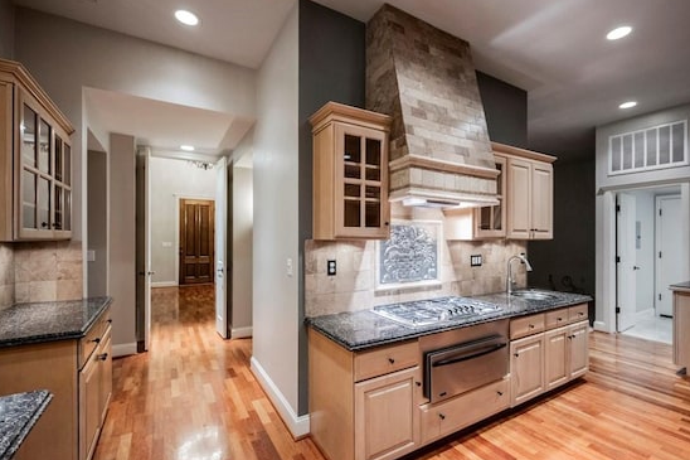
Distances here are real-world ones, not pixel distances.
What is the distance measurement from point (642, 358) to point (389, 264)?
11.6ft

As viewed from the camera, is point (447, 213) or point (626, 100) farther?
point (626, 100)

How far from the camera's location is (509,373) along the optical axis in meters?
2.52

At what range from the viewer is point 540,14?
8.16ft

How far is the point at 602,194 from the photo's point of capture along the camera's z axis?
15.6ft

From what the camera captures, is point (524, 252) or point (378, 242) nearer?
point (378, 242)

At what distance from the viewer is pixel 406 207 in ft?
9.30

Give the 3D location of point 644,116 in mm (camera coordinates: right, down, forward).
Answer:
(3974, -1497, 4336)

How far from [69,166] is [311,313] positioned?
2.15m

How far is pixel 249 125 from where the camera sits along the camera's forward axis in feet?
11.6

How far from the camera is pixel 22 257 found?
98.1 inches

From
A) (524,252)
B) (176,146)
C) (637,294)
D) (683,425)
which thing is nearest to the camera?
(683,425)

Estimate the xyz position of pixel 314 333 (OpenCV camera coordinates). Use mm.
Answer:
(-209, 718, 2293)

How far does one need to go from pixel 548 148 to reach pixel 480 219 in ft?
14.3

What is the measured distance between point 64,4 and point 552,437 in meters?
4.67

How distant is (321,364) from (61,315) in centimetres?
169

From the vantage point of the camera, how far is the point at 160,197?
930cm

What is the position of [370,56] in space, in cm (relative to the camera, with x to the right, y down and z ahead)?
(21, -136, 264)

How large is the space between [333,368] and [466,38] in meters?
2.82

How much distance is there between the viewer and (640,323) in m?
5.25

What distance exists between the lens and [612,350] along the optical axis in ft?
13.3

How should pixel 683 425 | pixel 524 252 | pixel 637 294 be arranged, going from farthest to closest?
pixel 637 294, pixel 524 252, pixel 683 425

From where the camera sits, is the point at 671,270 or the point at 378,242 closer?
the point at 378,242
